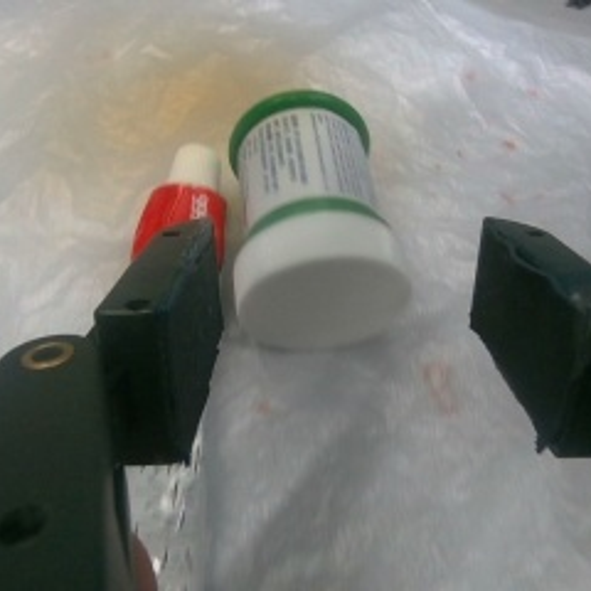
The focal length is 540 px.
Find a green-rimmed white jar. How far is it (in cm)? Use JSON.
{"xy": [316, 227], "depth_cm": 11.1}
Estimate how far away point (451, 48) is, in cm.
21.8
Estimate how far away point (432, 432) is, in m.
0.13
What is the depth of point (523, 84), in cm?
21.2
